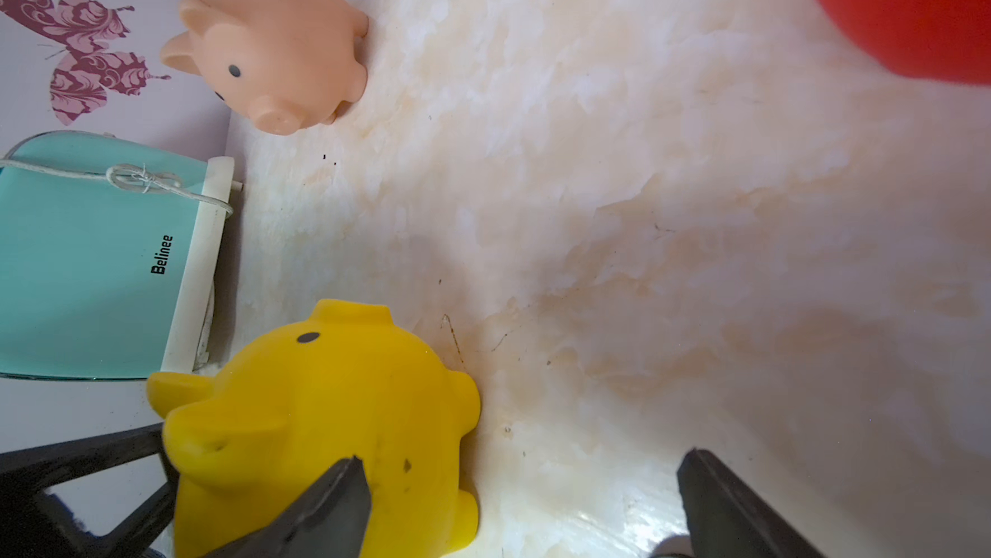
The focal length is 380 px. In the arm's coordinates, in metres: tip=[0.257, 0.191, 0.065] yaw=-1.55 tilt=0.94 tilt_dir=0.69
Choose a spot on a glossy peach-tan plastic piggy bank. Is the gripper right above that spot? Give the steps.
Glossy peach-tan plastic piggy bank: pixel (266, 43)
Spot straight below the gripper: (628, 441)
Gap right in the picture ≈ -0.199 m
Gap up in the picture ≈ 0.213 m
Picture right, in the arm's axes = (cos(yaw), sin(yaw)) = (cos(-1.55), sin(-1.55)) = (0.021, -1.000)
Picture up, in the arm's axes = (-sin(yaw), cos(yaw)) = (1.000, 0.021)
Move = gap right × picture right + gap up × picture up = -0.199 × (0.021, -1.000) + 0.213 × (1.000, 0.021) = (0.209, 0.203) m
Goal = tip + move = (0.257, 0.191) + (0.209, 0.203) = (0.466, 0.394) m
Distance to move = √(0.209² + 0.203²) = 0.291 m
Lined up (within 0.02 m)? 0.291 ≥ 0.02, so no
